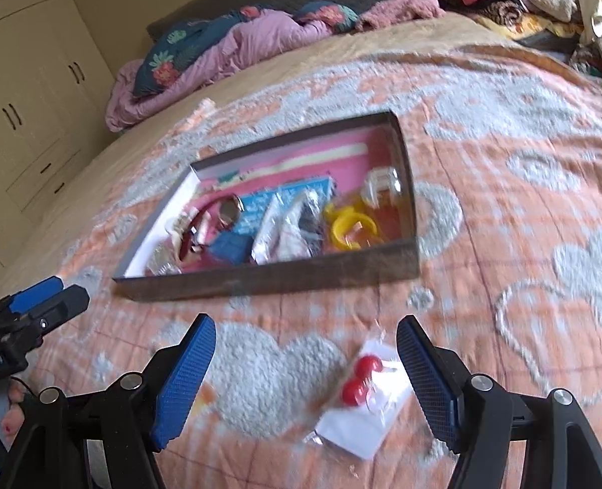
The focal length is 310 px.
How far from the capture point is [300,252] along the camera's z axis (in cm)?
23.6

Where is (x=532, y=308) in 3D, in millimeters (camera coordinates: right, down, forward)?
(148, 42, 154)

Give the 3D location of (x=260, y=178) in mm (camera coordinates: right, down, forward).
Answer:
(-54, -86, 395)

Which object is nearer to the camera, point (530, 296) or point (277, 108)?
point (530, 296)

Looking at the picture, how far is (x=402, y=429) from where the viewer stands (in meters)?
0.146

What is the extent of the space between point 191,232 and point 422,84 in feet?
1.524

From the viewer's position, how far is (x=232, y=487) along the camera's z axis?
15.1cm

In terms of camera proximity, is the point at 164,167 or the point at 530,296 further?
the point at 164,167

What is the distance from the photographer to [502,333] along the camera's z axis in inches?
6.07

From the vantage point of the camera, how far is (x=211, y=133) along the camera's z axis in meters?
0.643

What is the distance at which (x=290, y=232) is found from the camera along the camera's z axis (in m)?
0.246

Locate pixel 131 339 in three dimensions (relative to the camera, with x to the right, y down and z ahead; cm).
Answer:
(-17.4, 9.8, 27.2)

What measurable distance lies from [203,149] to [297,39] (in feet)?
3.533

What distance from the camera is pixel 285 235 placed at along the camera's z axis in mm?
247

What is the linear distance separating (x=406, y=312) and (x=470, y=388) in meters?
0.130

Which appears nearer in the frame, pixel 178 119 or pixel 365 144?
pixel 365 144

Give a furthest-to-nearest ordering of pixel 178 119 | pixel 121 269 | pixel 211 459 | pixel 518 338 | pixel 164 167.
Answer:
pixel 178 119, pixel 164 167, pixel 121 269, pixel 211 459, pixel 518 338

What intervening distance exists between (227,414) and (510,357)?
0.190 meters

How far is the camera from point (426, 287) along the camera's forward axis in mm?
202

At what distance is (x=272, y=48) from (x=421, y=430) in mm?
1574

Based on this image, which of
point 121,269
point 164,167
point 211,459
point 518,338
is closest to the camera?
point 518,338

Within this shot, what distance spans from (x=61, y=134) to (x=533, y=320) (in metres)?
2.815

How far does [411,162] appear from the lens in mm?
308
